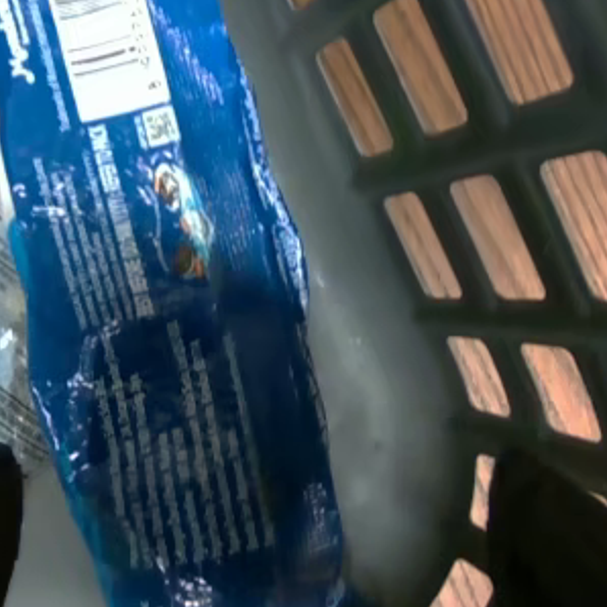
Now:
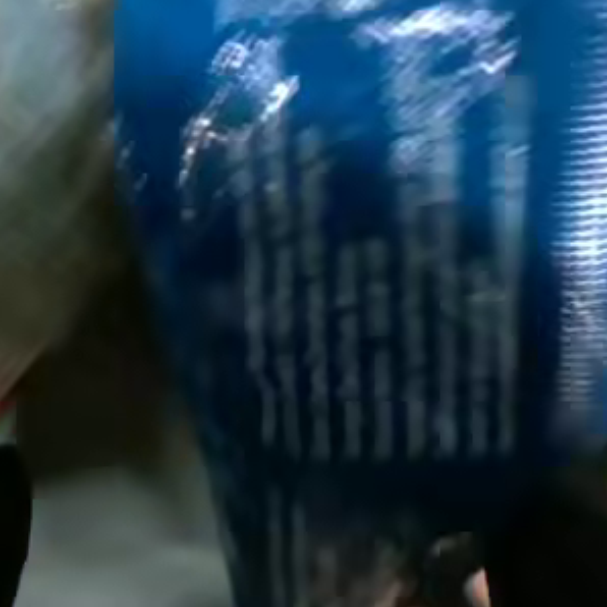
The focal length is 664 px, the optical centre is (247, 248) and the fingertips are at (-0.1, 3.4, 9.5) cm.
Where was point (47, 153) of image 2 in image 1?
out of view
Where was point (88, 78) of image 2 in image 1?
[17, 360]
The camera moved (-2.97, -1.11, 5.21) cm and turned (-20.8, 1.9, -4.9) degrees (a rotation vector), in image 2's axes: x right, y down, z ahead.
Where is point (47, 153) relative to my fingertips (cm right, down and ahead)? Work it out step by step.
Same point in image 1: out of view, so can't triangulate
Estimated depth ≈ 7.9 cm
Right of the camera = (x - centre x) × depth / focal length = (47 - 247) × 7.9 / 664 = -2.4 cm
Down from the camera = (y - centre y) × depth / focal length = (153 - 248) × 7.9 / 664 = -1.1 cm
Offset = (right, down, depth) - fingertips = (-2.4, -1.1, 7.9) - (-0.1, 3.4, 9.5) = (-2.3, -4.5, -1.6) cm
Would the fingertips close on that exact spot? no
